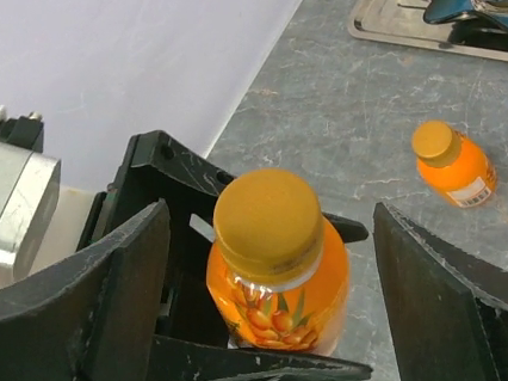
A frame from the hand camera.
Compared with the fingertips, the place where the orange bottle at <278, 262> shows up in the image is lower.
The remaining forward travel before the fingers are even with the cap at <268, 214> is 1.0 cm.
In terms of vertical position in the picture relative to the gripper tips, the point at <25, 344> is further down.
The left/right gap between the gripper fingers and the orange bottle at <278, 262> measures 0.2 cm right.
